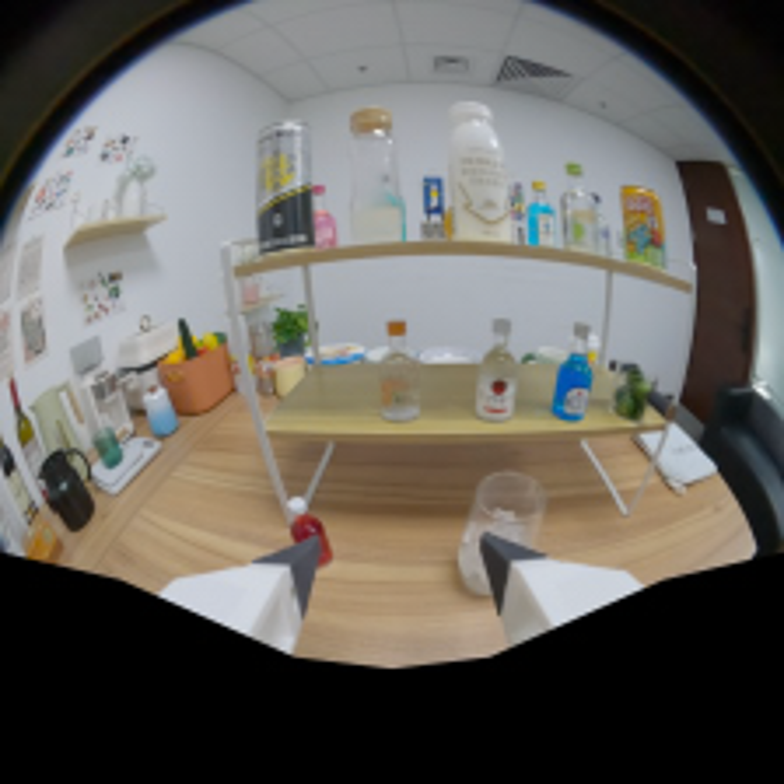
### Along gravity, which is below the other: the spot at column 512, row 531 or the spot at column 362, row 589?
the spot at column 362, row 589

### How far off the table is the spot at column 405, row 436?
156 millimetres

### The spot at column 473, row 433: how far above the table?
159 millimetres

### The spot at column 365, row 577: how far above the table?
0 millimetres

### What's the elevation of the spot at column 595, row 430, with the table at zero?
158 millimetres

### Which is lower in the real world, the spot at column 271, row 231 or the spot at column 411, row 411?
the spot at column 411, row 411

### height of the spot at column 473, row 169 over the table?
395 millimetres

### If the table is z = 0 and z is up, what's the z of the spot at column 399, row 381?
205 millimetres

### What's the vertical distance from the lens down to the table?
312 millimetres

